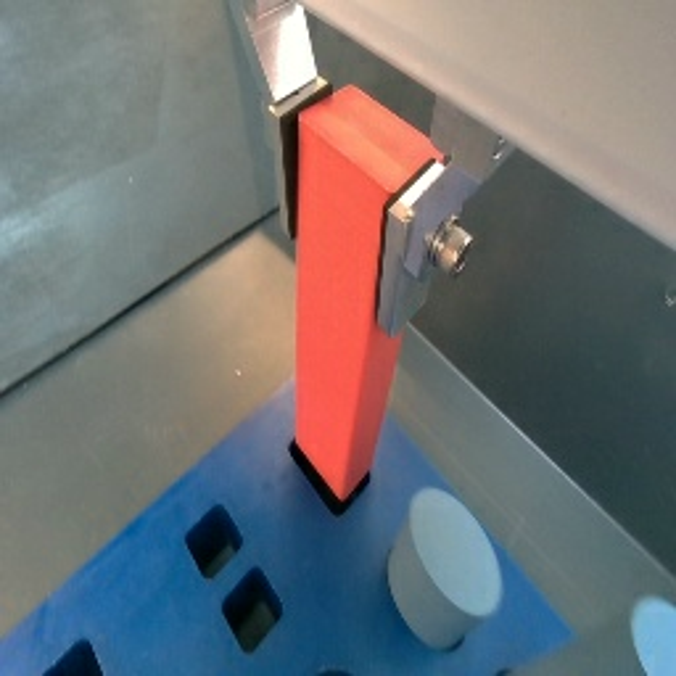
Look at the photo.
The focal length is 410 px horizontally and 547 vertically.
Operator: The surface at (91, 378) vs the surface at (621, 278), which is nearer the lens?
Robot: surface at (621, 278)
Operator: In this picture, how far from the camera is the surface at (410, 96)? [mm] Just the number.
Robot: 308
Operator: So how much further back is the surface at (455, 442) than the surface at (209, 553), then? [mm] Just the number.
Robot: 71
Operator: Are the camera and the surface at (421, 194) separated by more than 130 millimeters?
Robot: No
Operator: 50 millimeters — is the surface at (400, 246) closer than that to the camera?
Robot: No
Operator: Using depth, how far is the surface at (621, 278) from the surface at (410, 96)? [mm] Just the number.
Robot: 171
